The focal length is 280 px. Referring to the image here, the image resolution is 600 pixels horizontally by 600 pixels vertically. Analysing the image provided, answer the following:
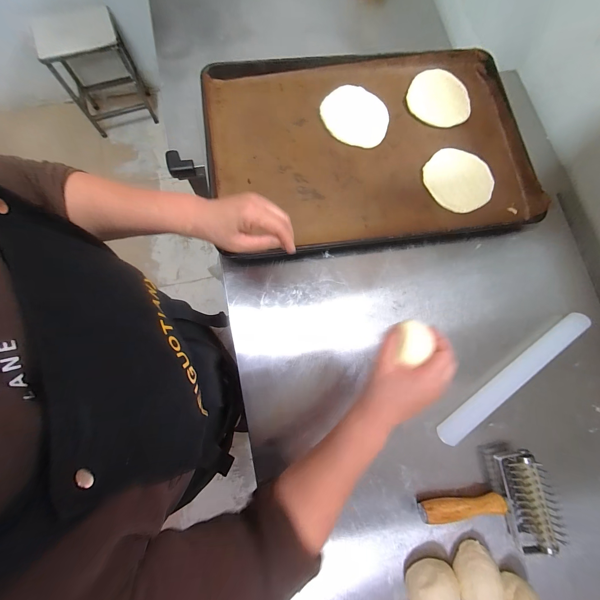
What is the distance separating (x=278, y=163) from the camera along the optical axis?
0.54 meters

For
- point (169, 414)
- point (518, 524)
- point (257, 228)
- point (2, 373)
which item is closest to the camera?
point (2, 373)

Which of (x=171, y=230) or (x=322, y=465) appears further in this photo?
(x=171, y=230)

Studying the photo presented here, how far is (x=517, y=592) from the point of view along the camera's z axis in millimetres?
370

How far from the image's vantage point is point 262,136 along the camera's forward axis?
0.54m

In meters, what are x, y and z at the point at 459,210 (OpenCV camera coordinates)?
(0.299, -0.166, 0.521)

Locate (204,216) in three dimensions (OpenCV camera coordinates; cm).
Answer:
(-11.7, -10.2, 34.1)

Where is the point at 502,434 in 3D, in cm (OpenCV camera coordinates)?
(32.9, 21.9, 45.3)

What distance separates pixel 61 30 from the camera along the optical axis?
1.14 meters

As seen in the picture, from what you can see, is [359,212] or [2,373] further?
[359,212]

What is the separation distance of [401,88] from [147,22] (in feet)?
4.68

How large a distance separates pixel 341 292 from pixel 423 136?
37.6cm

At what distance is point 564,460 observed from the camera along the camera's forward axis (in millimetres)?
439

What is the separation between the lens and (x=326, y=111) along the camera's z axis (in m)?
0.56

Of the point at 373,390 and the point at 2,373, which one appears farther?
the point at 373,390

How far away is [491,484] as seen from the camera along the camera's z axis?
43.5 cm

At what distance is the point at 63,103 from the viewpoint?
1.50 meters

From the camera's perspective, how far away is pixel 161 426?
0.756 feet

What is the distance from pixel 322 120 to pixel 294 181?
147mm

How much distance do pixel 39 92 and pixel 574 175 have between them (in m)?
2.25

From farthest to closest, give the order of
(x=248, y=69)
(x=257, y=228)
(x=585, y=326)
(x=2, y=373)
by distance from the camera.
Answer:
(x=248, y=69), (x=585, y=326), (x=257, y=228), (x=2, y=373)

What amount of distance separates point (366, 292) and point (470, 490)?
13.63 inches

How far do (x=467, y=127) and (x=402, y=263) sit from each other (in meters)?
0.33
